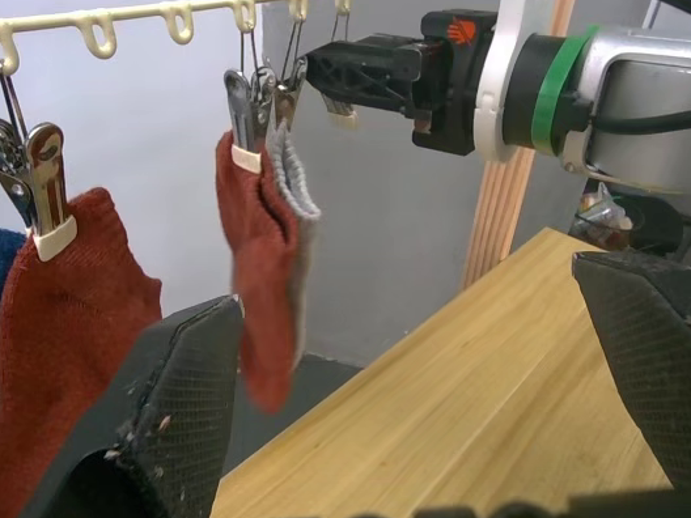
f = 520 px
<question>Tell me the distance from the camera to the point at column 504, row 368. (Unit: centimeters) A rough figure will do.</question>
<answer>40 cm</answer>
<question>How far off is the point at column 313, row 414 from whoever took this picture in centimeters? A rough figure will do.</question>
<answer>36 cm</answer>
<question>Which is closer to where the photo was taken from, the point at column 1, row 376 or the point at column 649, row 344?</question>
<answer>The point at column 649, row 344</answer>
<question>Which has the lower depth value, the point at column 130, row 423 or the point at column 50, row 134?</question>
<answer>The point at column 130, row 423</answer>
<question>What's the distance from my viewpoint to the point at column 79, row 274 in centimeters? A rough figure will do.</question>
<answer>21 cm</answer>
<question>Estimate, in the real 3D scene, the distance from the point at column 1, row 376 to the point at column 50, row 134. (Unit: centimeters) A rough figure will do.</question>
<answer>10 cm</answer>
